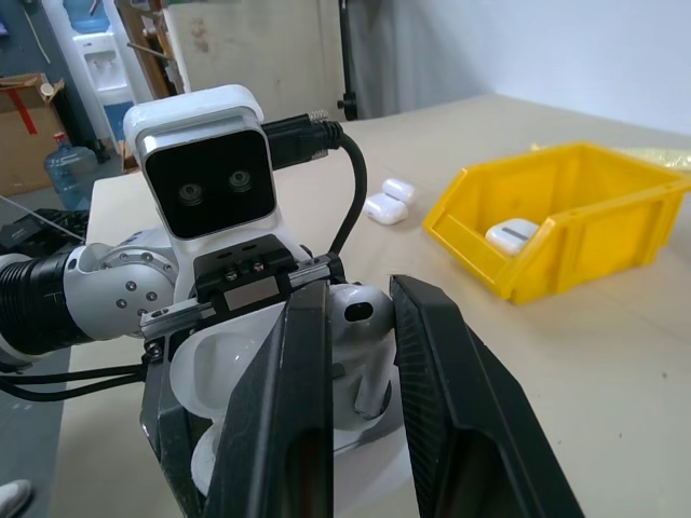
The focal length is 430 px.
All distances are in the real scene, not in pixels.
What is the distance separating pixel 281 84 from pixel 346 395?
962 millimetres

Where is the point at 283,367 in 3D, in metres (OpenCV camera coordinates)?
(-0.009, 0.017, 0.065)

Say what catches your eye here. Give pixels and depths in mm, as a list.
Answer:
- earbud (361,319): 93 mm

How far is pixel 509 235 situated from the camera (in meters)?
0.33

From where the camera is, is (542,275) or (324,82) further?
(324,82)

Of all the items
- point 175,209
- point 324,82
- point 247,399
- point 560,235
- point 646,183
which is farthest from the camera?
point 324,82

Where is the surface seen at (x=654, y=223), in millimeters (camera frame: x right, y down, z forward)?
(242, -25, 324)

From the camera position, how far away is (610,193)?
391mm

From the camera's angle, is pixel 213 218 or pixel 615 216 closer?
pixel 213 218

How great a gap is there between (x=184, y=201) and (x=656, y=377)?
284mm

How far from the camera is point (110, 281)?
0.713 ft

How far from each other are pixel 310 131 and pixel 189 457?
0.11 m

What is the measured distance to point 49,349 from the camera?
233 mm

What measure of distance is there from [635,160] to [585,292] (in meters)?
0.14

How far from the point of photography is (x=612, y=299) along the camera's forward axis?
317 millimetres

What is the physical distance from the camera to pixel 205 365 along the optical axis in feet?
0.34

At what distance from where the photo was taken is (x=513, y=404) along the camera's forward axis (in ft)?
0.20

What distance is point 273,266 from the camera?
142 mm
